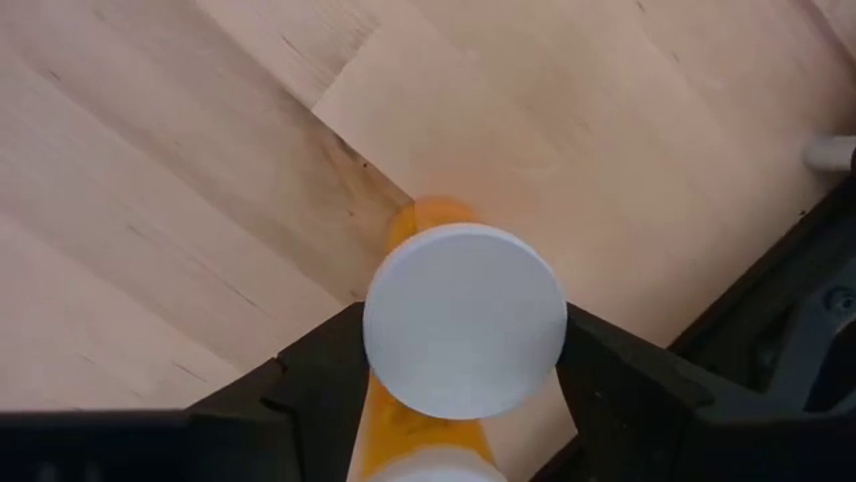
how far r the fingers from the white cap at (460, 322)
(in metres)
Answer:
0.023 m
